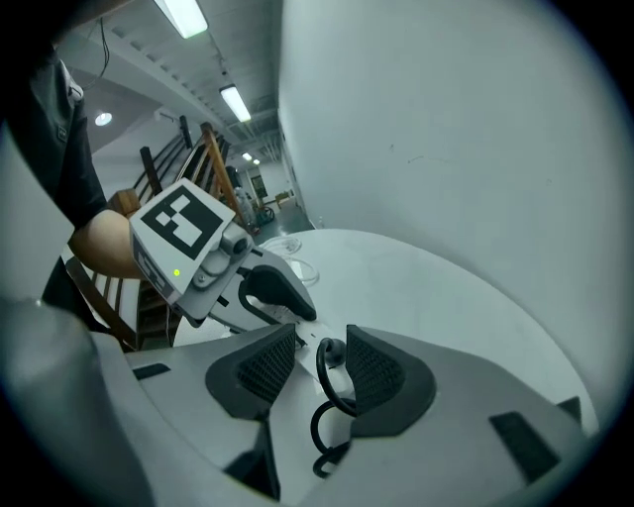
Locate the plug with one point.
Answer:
[332,350]

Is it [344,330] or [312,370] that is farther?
[344,330]

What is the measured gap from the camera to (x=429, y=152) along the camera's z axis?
21.3 centimetres

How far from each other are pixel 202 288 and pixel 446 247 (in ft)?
1.288

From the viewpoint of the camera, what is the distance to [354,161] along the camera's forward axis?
0.512 meters

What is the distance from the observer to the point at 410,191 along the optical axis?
0.307 meters

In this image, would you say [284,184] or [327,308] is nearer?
[327,308]

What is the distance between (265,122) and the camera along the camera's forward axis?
8.005 ft

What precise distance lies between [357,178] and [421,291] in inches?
19.25

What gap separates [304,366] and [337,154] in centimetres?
77.1

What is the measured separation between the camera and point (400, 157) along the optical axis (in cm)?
29.2

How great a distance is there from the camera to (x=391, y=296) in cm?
21.4

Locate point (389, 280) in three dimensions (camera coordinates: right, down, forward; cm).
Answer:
(12.4, 4.9, 24.2)

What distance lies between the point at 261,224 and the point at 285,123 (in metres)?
2.282

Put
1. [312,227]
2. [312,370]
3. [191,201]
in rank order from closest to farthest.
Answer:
[191,201], [312,370], [312,227]

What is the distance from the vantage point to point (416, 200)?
0.299 meters

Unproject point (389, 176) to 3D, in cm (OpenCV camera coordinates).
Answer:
(19.4, -20.7, 35.8)

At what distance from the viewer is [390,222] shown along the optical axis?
16.87 inches
